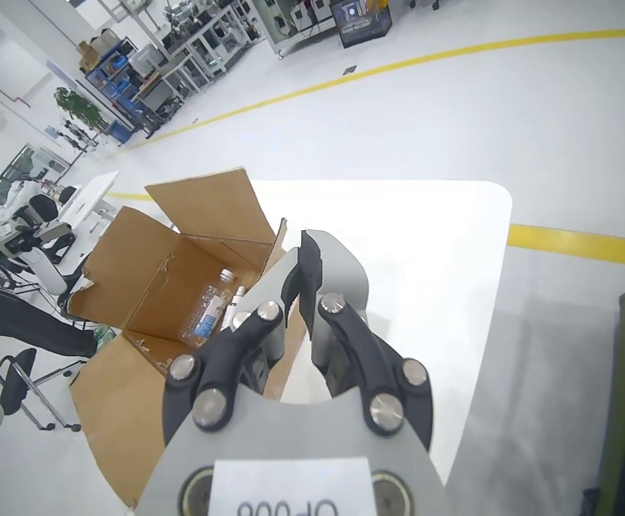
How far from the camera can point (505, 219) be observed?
0.357m

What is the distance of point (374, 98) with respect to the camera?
1727 millimetres

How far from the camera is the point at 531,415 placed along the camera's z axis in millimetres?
643

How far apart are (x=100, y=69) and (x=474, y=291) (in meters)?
6.899

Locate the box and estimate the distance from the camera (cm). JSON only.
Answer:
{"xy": [147, 273], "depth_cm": 49.0}

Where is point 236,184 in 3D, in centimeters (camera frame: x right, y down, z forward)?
(-8.5, -8.9, 30.8)

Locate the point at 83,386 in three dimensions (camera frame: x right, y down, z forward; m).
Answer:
(-0.370, 0.230, 0.382)

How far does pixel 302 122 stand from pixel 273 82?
133.7cm

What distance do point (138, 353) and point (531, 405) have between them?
3.553 feet

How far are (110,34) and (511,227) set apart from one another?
7.039 meters

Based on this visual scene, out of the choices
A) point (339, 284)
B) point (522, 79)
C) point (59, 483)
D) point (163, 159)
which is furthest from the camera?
point (163, 159)

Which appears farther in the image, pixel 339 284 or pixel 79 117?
pixel 79 117

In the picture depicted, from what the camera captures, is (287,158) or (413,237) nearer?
(413,237)

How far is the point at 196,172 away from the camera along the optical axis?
104.90 inches

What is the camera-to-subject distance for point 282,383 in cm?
40.1

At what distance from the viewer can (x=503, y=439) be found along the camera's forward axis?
0.653m

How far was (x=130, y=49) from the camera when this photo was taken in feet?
14.194

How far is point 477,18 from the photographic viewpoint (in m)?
1.604
